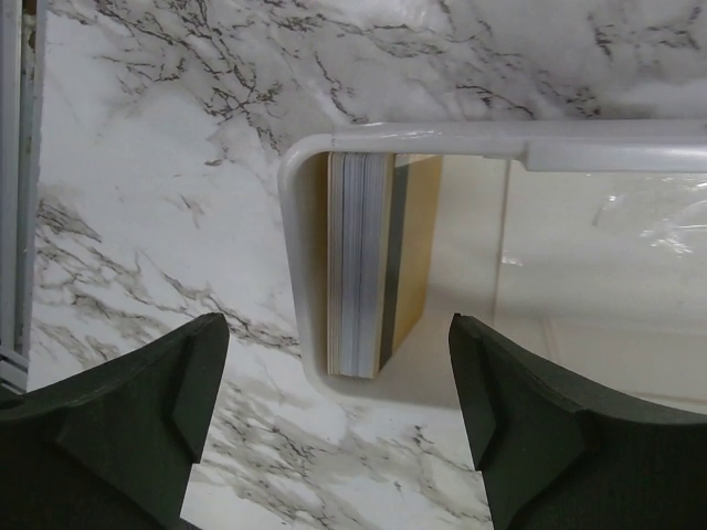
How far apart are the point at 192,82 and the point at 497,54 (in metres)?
0.123

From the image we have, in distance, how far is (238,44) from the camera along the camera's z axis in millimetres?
171

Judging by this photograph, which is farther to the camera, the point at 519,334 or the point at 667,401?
the point at 519,334

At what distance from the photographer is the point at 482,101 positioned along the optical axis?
0.160 metres

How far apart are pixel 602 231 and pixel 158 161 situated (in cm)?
19.6

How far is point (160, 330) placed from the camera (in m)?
0.257

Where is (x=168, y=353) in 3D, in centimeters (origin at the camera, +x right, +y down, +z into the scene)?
(-4.5, 2.0, 10.4)

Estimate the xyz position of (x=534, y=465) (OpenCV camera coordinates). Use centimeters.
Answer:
(3.4, 3.7, 8.2)

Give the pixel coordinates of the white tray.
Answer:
(296, 199)

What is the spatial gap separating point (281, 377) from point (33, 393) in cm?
17.5

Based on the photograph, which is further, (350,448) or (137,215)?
(350,448)

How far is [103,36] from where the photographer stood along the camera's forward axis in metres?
0.183

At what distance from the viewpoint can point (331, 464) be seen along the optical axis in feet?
0.909

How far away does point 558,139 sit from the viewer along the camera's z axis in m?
0.103

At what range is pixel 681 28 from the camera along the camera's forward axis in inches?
5.38

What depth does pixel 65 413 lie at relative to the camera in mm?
67

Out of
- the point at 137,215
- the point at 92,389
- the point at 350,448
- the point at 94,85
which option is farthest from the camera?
the point at 350,448

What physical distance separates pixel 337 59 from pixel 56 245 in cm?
19.5
